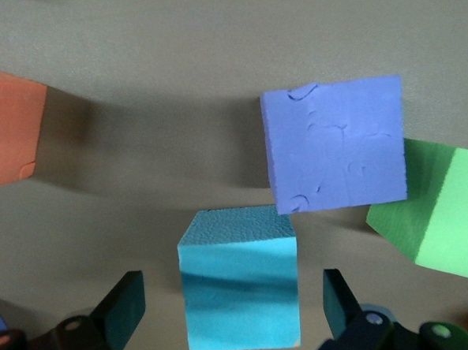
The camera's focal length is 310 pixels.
Q: Along the approach direction, how far is the orange-red block located at 21,95 past the fingertips?
[1] 48 mm
[2] 96 mm
[3] 24 mm
[4] 191 mm
A: 3
Q: to get to the purple block located at 334,135, which way does the gripper go and how far on each axis
[1] left by 47 mm; up by 75 mm; back by 16 mm
[2] right by 47 mm; up by 75 mm; back by 16 mm
[3] right by 47 mm; down by 75 mm; back by 16 mm
[4] left by 47 mm; down by 75 mm; back by 16 mm
A: 2
Q: Is the orange-red block located at 21,95 on the left or right of the gripper as seen in the photo?
[1] right
[2] left
A: 2
Q: From the wrist camera, does the green block located at 447,227 show up left or right of the gripper?
[1] left
[2] right
A: 2
Q: For alignment with the light blue block located at 237,252, what lateral step should the arm take? Roughly is fine.
A: right by 3 mm
